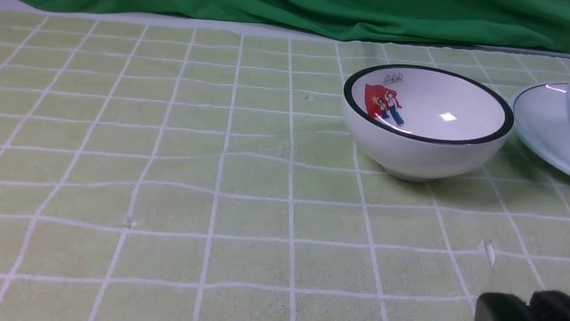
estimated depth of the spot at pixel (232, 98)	47.4 cm
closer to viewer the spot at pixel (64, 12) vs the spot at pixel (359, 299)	the spot at pixel (359, 299)
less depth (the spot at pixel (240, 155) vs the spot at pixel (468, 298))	the spot at pixel (468, 298)
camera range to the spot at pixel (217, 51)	55.3 cm
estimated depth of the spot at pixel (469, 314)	29.0 cm
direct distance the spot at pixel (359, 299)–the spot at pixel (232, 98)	23.4 cm
